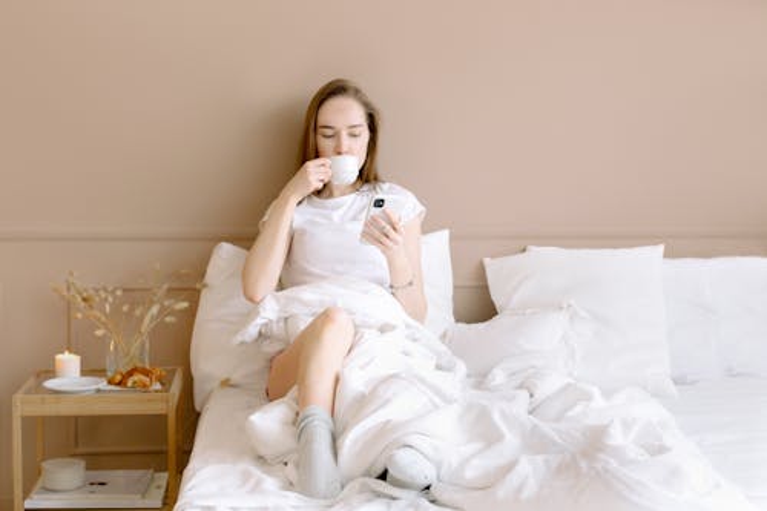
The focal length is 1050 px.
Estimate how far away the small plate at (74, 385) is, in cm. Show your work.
Opposite edges: (42, 385), (106, 383)
Actual size ≈ 16.4 cm
Apparent size = √((106 - 42)² + (385 - 383)²) = 64 px
Distance = focal length × actual size / apparent size = 1050 × 16.4 / 64 = 269.1 cm
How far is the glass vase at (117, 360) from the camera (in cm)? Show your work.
Opposite edges: (105, 358), (150, 358)
Actual size ≈ 11.8 cm
Apparent size = 150 - 105 = 45 px
Distance = focal length × actual size / apparent size = 1050 × 11.8 / 45 = 275.3 cm
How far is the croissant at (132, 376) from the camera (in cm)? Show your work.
Opposite edges: (107, 378), (163, 383)
Actual size ≈ 14.3 cm
Apparent size = √((163 - 107)² + (383 - 378)²) = 56 px
Distance = focal length × actual size / apparent size = 1050 × 14.3 / 56 = 268.1 cm
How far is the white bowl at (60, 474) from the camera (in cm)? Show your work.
Opposite edges: (41, 474), (86, 474)
Actual size ≈ 11.4 cm
Apparent size = 86 - 41 = 45 px
Distance = focal length × actual size / apparent size = 1050 × 11.4 / 45 = 266.0 cm
